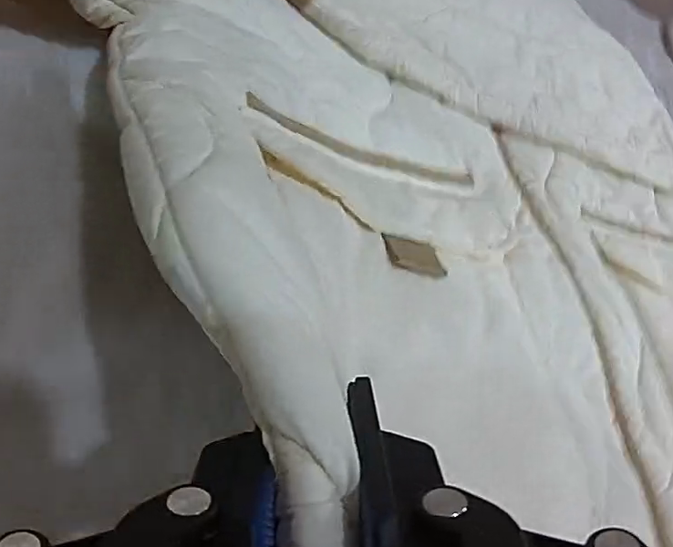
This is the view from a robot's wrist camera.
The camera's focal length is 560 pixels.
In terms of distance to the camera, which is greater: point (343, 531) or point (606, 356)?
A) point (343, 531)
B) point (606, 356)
B

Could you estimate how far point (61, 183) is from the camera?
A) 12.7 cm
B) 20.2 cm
B

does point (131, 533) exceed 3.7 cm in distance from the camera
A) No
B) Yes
B

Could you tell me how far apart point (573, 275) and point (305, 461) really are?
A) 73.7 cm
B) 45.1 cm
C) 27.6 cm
C

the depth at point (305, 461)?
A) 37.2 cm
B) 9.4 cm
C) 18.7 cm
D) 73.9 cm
B

